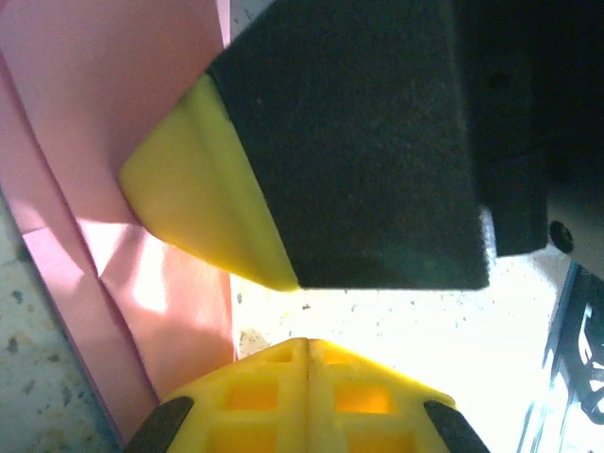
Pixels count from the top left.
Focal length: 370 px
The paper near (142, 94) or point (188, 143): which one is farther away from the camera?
That would be the paper near (142, 94).
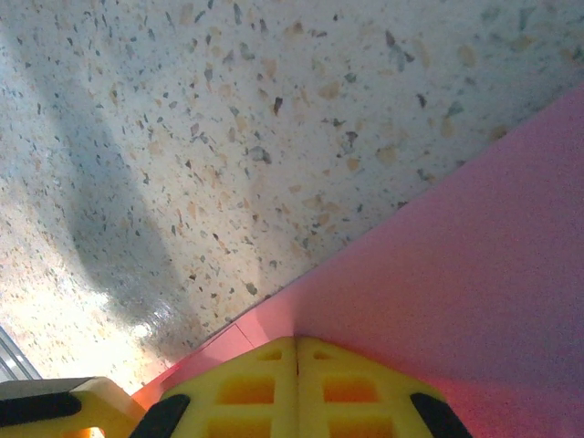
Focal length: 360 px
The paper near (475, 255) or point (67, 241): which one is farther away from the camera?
That would be point (67, 241).
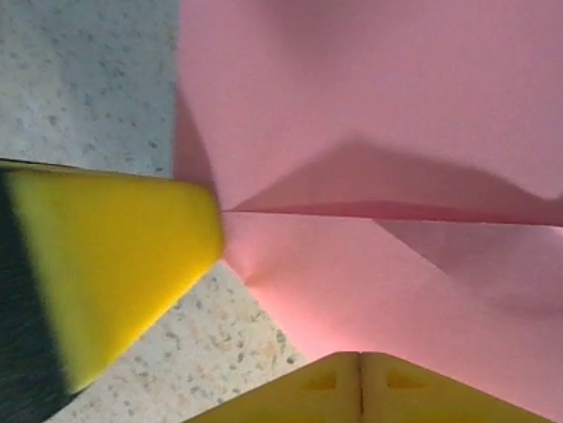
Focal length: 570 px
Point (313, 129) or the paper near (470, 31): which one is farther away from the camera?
That would be point (313, 129).
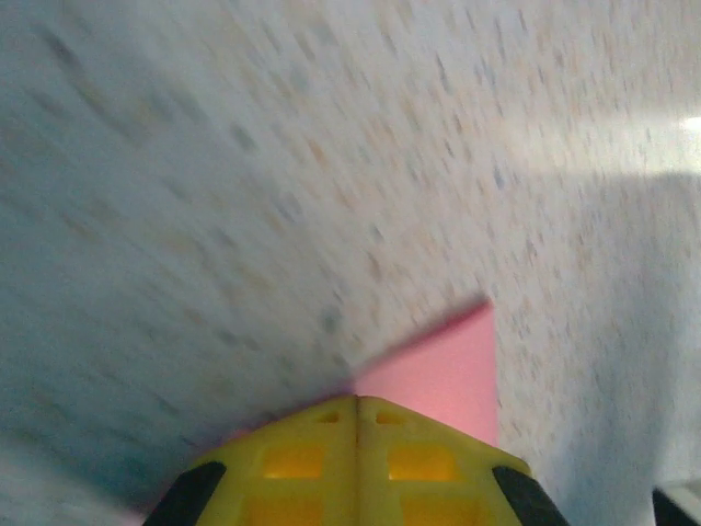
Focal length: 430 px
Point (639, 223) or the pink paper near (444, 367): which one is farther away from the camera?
That would be point (639, 223).
